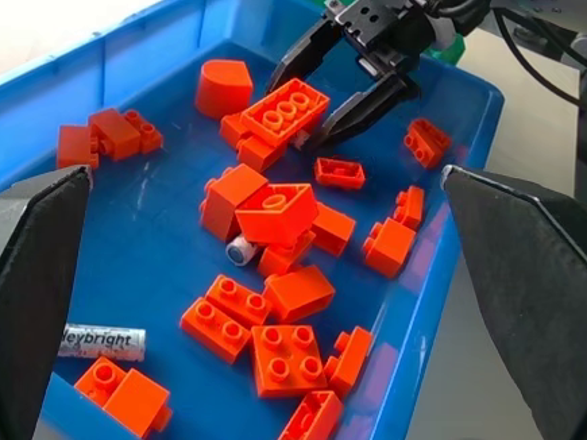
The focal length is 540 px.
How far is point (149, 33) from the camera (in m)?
0.337
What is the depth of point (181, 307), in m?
0.249
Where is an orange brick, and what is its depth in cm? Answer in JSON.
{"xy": [298, 294], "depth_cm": 25.0}
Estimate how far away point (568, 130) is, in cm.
47.6
